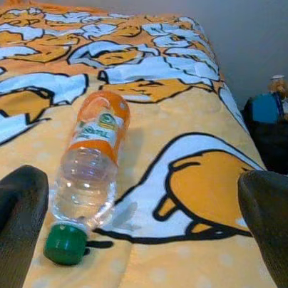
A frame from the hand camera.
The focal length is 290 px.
Prompt: Is the plastic bottle at column 93, row 165's width under 11 cm?
Response: yes

